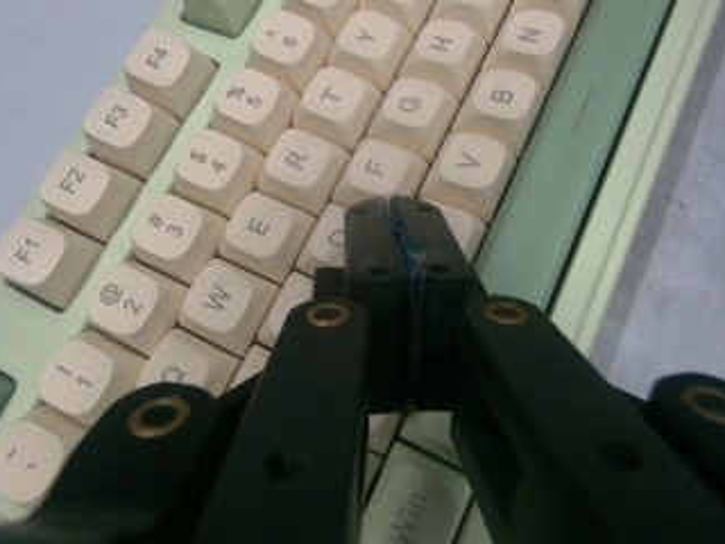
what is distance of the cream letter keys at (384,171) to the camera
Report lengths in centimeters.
11.3 centimeters
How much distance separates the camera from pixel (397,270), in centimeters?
8.3 centimeters
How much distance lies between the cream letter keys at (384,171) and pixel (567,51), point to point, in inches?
2.3 inches
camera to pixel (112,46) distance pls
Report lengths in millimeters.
184 millimeters
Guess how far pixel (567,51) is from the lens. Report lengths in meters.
0.123 meters
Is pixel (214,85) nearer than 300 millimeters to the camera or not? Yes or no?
Yes
